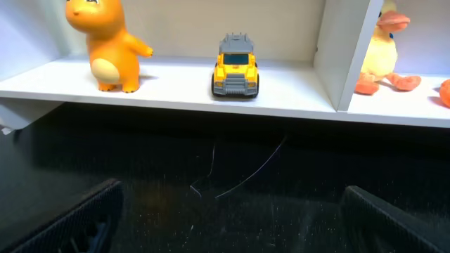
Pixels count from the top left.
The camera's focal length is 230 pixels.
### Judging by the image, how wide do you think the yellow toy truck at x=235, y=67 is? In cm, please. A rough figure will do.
5cm

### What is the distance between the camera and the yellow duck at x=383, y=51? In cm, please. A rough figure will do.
32cm

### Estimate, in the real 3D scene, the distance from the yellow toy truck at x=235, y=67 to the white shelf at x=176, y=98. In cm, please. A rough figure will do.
9cm

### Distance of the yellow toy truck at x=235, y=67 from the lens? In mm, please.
283mm

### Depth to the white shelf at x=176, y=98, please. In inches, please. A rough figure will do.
12in

